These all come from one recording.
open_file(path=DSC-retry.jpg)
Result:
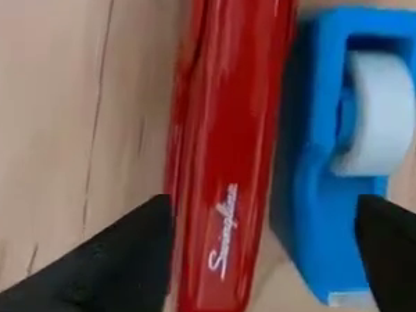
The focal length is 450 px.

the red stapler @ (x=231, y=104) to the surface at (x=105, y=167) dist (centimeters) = 8.4
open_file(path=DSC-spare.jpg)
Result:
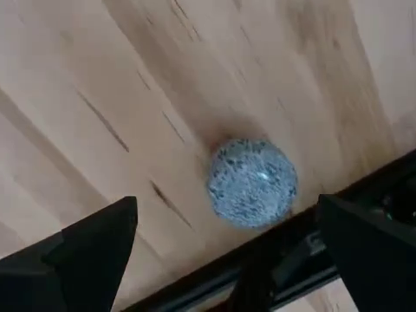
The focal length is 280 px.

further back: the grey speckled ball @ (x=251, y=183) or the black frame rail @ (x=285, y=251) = black frame rail
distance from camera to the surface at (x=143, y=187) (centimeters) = 22.2
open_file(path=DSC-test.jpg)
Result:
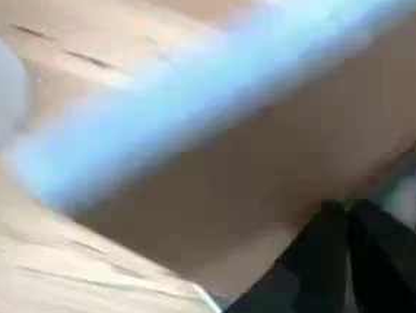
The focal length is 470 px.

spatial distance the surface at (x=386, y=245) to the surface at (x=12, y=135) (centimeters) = 25.4
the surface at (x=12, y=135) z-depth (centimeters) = 29.0
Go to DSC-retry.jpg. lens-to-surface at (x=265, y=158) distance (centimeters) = 17.1
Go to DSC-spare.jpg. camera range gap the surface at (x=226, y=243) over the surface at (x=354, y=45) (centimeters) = 5.8
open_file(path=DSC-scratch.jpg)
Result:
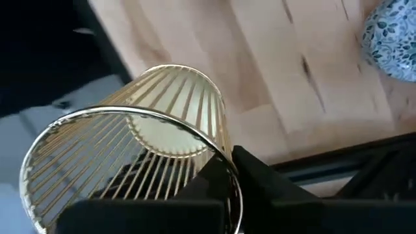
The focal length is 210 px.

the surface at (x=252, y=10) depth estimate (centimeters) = 20.2
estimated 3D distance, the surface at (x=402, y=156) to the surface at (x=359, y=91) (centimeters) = 6.9
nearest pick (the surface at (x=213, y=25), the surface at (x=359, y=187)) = surface at (x=359, y=187)
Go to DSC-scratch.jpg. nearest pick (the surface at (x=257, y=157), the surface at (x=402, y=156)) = surface at (x=402, y=156)
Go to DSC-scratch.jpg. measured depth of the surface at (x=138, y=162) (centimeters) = 14.6
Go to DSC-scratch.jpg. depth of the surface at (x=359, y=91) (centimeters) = 19.7
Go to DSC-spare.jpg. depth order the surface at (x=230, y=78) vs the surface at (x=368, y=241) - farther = surface at (x=230, y=78)
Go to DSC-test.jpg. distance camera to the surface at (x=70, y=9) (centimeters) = 30.6
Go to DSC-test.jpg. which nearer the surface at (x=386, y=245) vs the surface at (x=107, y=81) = surface at (x=386, y=245)
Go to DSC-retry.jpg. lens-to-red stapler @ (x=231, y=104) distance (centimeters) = 16.3
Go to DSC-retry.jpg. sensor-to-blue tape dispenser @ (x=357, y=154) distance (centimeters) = 17.0
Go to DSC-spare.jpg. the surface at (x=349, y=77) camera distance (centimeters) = 20.7
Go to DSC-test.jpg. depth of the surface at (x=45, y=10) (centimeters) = 30.7
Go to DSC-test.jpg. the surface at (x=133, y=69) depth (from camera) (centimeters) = 29.3
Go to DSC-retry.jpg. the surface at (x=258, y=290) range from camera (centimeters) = 25.1
